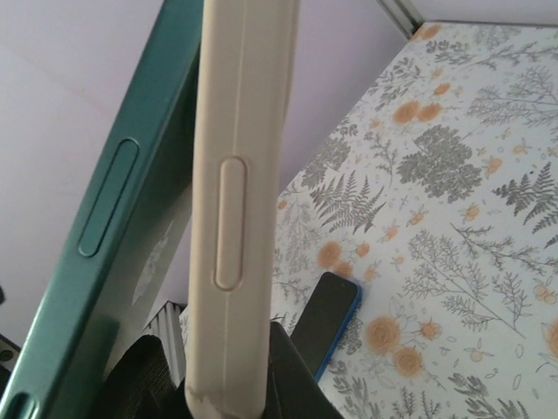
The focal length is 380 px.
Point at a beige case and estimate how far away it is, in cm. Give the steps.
Location: (251, 19)
Edge pixels: (193, 202), (275, 208)
Size in the image = √((275 − 193)² + (208 − 202)²) = 82 px
Actual size ≈ 1.1 cm
Depth = focal length × actual size ÷ size in the image = 380 × 1.1 ÷ 82 = 5.1 cm
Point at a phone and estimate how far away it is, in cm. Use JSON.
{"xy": [334, 299], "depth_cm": 47.6}
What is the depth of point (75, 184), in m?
0.664
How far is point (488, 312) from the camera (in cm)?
34.2
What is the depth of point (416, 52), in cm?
60.4
